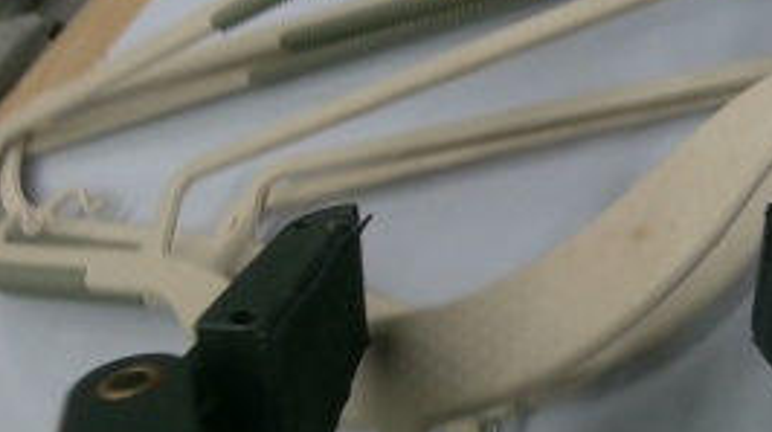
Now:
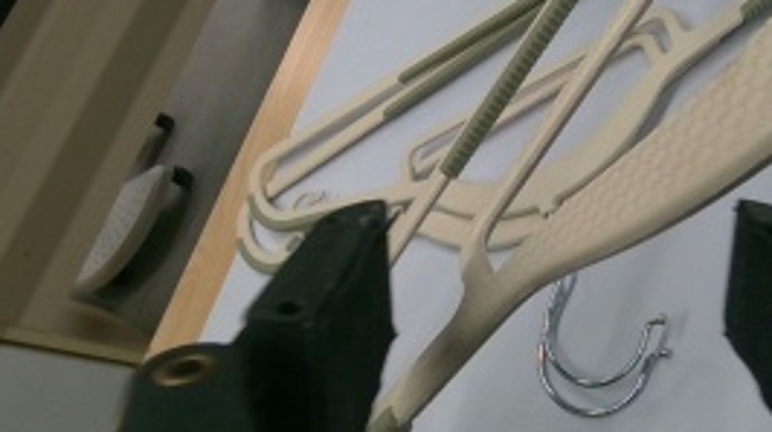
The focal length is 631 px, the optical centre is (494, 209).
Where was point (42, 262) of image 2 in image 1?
out of view
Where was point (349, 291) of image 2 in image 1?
on the gripper
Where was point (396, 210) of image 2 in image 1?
[214, 268]
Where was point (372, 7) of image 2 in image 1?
out of view
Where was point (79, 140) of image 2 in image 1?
out of view
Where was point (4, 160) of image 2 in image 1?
out of view
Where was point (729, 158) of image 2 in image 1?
moved
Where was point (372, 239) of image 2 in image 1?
on the gripper
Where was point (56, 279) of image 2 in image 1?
out of view
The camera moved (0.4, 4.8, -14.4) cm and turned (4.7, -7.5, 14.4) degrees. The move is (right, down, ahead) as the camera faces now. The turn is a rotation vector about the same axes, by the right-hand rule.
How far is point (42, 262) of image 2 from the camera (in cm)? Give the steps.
Match in image 1: out of view, so can't triangulate
Estimated depth ~ 121.0 cm
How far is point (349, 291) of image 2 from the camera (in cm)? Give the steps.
Match in image 1: it moves with the camera, so can't triangulate
Estimated depth ~ 8.3 cm
